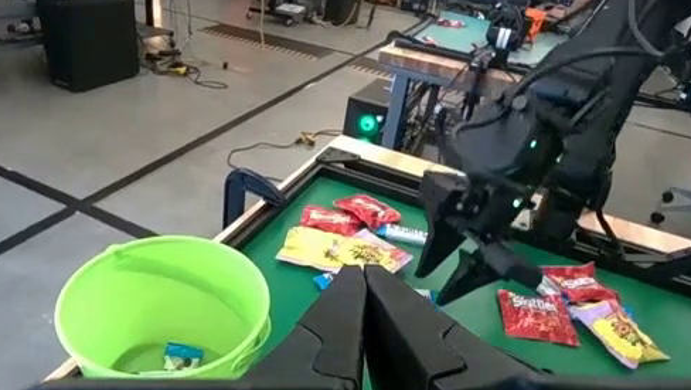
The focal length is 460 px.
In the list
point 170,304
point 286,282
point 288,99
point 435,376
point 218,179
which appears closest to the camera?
point 435,376

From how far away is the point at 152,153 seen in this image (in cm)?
253.0

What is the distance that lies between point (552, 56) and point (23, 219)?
2126 millimetres

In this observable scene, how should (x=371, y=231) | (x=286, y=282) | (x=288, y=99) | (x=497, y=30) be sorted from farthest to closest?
(x=288, y=99) > (x=497, y=30) > (x=371, y=231) > (x=286, y=282)

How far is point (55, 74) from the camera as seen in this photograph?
3117 mm

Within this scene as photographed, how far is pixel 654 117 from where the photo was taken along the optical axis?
4.376m

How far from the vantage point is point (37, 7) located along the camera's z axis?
2.909 meters

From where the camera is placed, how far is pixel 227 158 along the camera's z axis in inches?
103.65

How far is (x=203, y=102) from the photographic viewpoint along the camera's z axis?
3.276 m

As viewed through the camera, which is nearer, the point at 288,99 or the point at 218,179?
the point at 218,179

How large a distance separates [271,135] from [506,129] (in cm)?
265.6

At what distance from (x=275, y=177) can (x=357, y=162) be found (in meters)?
1.775

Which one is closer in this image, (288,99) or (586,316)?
(586,316)

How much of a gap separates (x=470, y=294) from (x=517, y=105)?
248 mm

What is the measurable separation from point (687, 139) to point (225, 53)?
4.148m

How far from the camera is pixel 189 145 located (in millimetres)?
2699

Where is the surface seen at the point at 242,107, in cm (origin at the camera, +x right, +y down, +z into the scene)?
(-75.1, -63.7, 332.6)

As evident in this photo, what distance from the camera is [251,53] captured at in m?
4.580

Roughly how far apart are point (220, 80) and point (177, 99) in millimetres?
573

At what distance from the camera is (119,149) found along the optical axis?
2.521m

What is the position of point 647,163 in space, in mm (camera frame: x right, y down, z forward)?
(2166, -222, 3380)

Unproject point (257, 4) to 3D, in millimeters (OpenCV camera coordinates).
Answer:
(-1181, -2511, 6080)
